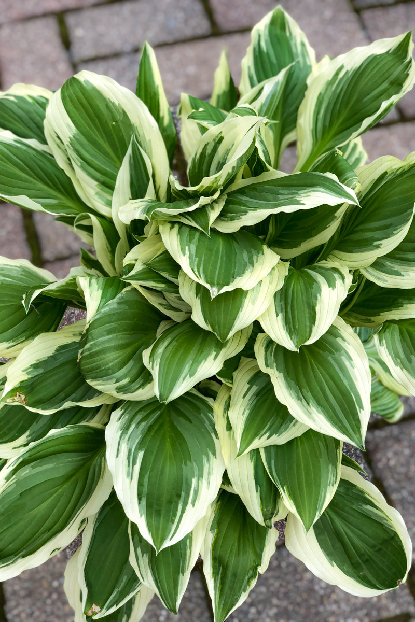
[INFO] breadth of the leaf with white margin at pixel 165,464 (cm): 11.3
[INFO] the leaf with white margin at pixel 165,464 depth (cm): 90.7
